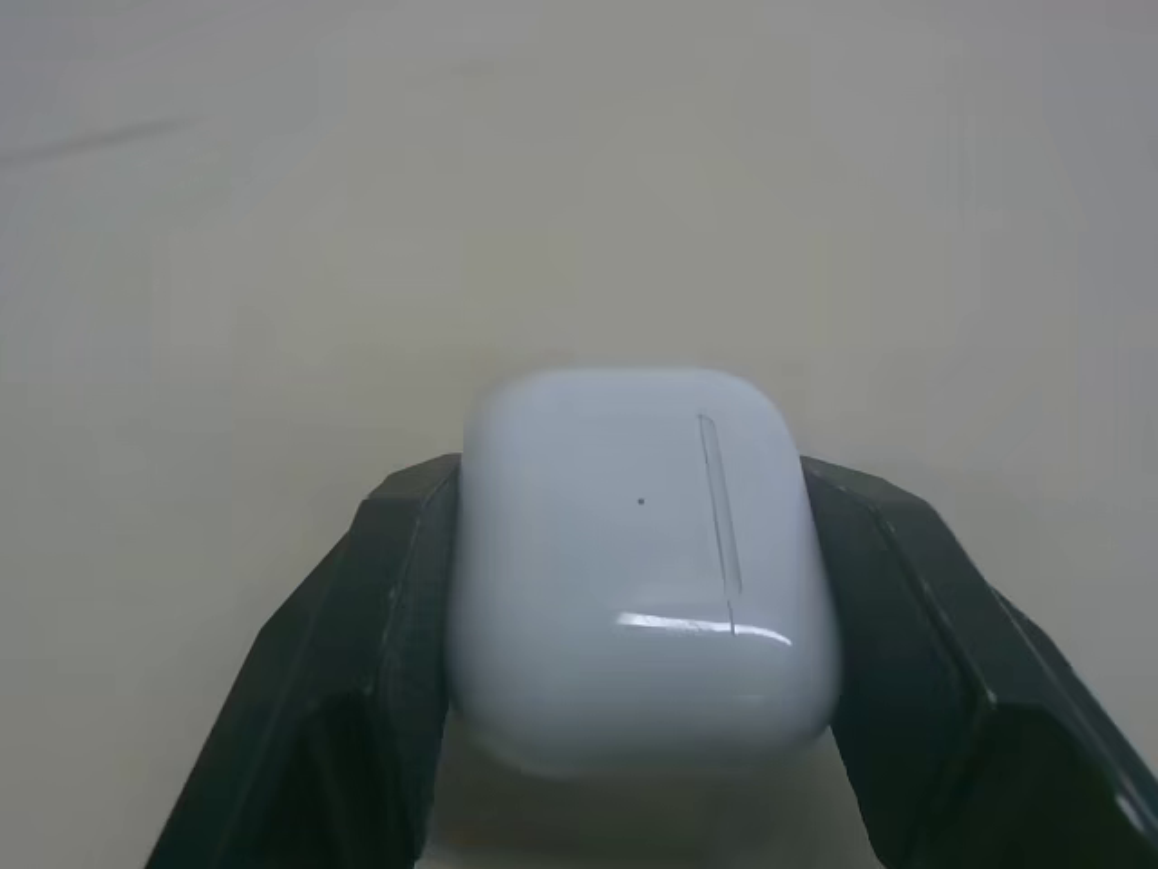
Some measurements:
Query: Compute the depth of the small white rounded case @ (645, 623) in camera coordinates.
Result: Approx. 0.072 metres.
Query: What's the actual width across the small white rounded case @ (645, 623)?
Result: Approx. 0.041 metres.
